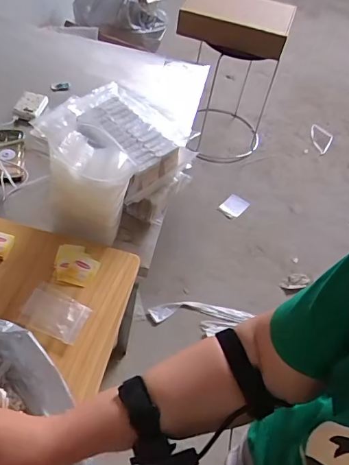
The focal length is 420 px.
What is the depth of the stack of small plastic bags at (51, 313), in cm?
67.3
